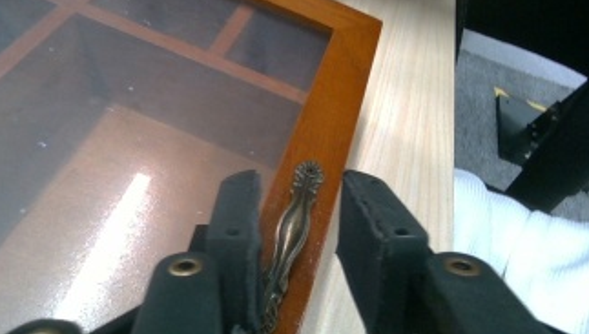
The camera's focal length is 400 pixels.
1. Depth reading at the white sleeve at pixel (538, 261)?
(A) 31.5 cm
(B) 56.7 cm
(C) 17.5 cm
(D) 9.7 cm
(A) 31.5 cm
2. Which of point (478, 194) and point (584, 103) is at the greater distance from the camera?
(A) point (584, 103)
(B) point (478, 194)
(A) point (584, 103)
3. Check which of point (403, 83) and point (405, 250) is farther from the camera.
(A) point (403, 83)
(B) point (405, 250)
(A) point (403, 83)
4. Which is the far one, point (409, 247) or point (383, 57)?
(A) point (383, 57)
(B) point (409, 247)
(A) point (383, 57)
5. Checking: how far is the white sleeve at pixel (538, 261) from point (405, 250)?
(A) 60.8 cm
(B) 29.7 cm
(B) 29.7 cm
